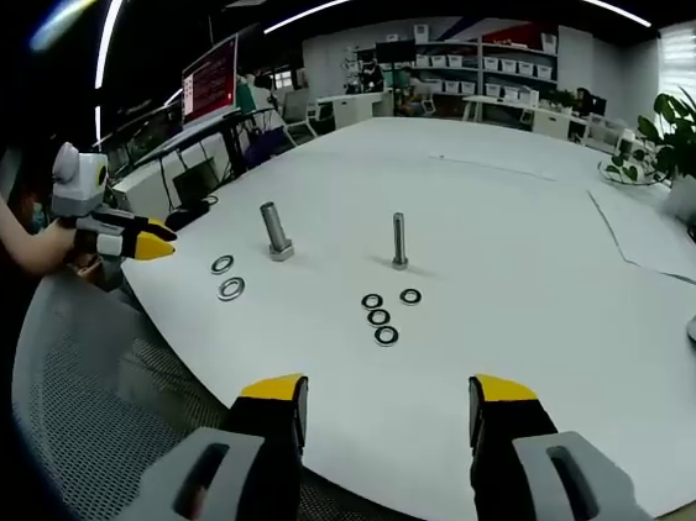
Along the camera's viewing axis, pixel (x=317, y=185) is 18.8 inches out.
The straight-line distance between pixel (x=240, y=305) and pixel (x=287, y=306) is 2.2 inches.
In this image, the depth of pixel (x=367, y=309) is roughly 9.0 inches.
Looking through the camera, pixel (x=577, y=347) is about 5.8 inches away.
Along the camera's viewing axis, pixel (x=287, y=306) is 9.7 inches out.
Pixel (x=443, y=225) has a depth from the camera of 12.3 inches.
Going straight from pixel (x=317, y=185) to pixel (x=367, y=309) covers 12.5 inches.
